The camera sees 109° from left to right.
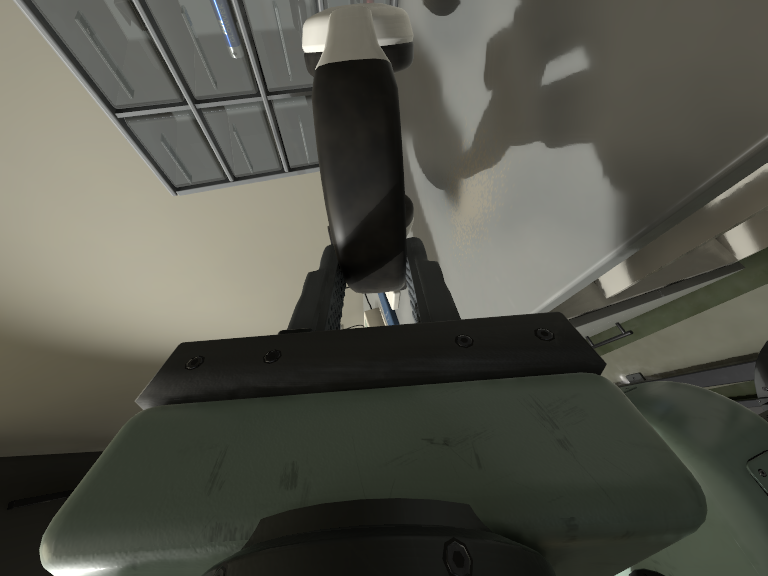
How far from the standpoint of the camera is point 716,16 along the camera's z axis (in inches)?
3.39

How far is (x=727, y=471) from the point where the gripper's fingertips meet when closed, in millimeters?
281

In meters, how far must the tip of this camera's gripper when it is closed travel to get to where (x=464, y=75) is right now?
0.160

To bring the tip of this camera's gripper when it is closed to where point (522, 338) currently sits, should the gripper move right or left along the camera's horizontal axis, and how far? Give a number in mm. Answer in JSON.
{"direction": "right", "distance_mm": 41}

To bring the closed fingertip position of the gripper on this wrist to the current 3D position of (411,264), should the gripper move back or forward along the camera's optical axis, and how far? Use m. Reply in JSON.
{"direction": "back", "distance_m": 0.031}

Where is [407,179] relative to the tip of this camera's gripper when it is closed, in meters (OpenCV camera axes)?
(0.037, -0.125, 0.201)

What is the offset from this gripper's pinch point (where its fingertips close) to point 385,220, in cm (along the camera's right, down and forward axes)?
(0.6, -1.0, -4.5)

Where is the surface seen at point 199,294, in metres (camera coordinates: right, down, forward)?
(-0.573, 0.020, 0.853)

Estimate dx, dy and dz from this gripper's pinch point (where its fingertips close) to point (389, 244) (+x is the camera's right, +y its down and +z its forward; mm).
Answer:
(8, -1, -38)

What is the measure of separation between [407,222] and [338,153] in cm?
14.5

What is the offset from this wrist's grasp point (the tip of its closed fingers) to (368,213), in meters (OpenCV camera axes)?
(-0.001, -0.012, -0.047)

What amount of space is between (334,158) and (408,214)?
14.5 cm

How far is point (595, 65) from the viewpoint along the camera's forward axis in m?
0.121

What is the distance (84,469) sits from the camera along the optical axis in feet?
6.237

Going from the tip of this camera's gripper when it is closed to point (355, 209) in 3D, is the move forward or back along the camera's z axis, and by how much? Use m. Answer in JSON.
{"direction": "back", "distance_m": 0.048}

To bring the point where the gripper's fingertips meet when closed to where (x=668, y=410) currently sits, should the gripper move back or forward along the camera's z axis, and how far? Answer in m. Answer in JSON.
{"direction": "forward", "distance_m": 0.063}

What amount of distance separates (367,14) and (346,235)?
9.4 cm

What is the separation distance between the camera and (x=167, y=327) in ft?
3.118

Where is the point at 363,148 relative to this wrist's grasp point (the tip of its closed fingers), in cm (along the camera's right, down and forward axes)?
(-0.2, -3.5, -5.6)

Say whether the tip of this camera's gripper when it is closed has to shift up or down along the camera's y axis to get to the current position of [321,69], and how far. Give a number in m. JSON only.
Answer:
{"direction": "up", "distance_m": 0.066}
